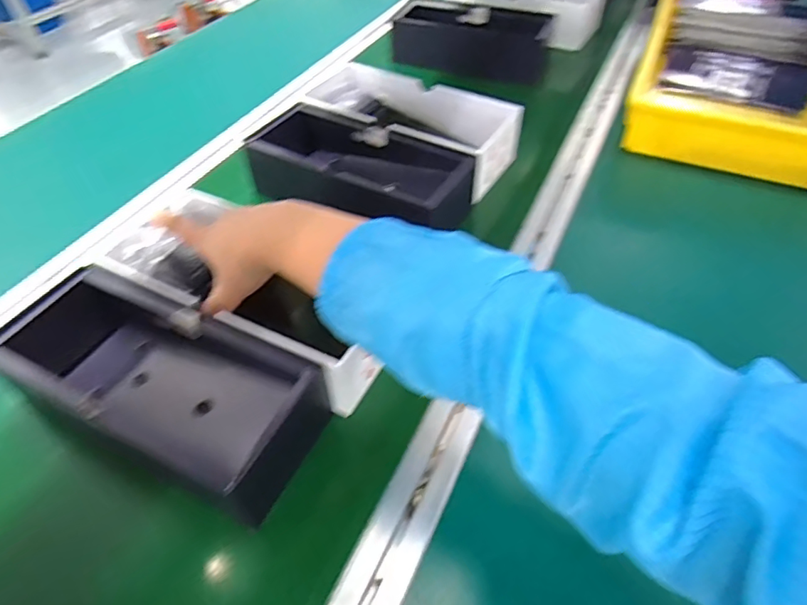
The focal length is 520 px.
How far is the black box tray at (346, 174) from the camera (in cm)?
62.3
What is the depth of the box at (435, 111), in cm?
68.0
